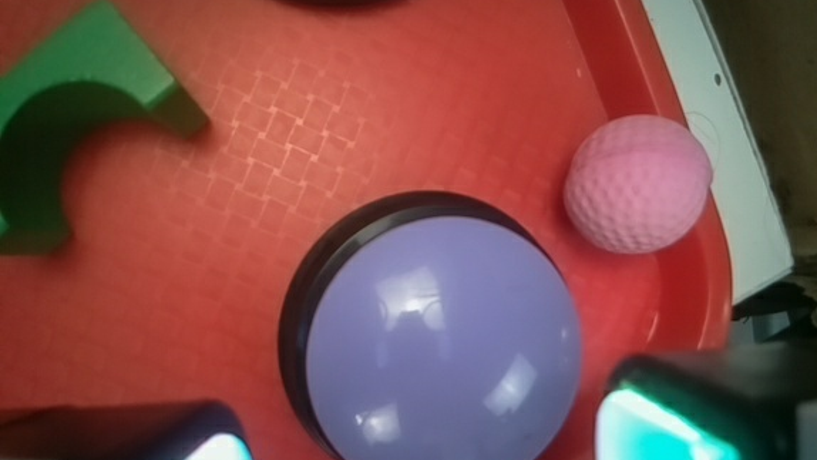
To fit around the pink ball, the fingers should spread 3.9 cm.
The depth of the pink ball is 12.4 cm.
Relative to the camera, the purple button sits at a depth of 11.0 cm.
